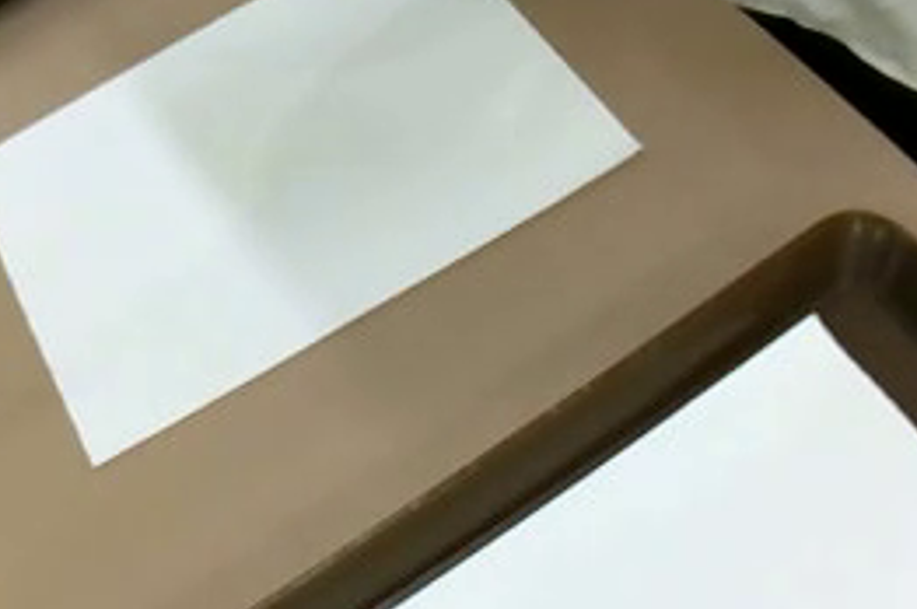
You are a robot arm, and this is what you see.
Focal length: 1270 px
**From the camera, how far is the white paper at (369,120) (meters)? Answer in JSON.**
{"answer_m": 0.625}

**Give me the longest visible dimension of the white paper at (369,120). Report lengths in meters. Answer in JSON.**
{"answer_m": 0.293}

